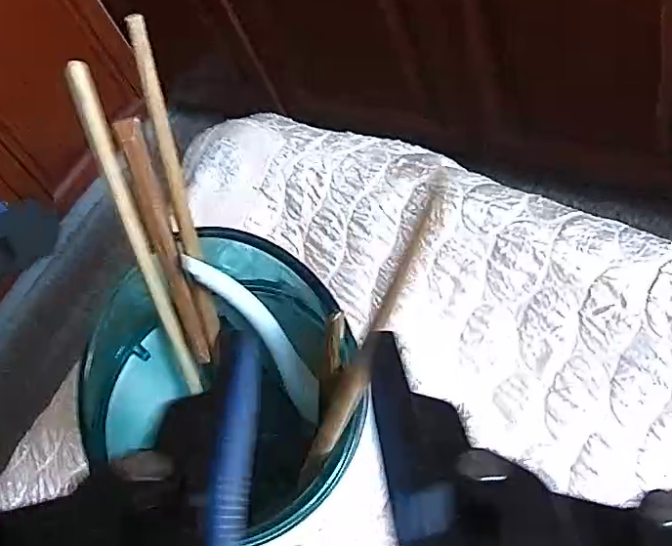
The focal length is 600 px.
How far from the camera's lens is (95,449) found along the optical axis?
0.751 feet

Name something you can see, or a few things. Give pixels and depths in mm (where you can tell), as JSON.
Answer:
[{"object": "pale pink quilted cloth", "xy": [636, 317], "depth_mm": 259}, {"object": "white spoon", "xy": [265, 327]}, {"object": "brown chopstick", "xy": [382, 308]}]

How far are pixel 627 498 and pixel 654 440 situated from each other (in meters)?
0.031

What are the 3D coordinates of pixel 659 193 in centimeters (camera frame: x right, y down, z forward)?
(50.1, -10.8, 83.0)

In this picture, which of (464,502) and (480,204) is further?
(480,204)

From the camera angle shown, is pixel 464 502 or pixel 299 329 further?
pixel 299 329

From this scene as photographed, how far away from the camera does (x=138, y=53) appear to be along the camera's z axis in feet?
0.620

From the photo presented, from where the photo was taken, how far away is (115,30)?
1.206 meters

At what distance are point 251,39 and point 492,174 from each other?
0.493m

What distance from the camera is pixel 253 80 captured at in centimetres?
113.1

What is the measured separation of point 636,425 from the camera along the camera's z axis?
26.2 cm

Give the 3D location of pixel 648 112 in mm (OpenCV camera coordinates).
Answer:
(422, -202, 710)

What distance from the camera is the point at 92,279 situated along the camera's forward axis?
1266 mm

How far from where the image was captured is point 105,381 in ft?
0.810

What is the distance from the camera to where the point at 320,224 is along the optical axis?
1.180ft

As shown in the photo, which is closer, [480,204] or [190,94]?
[480,204]

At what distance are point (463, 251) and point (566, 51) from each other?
1.736 ft

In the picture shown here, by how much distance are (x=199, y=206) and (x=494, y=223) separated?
20.6 cm
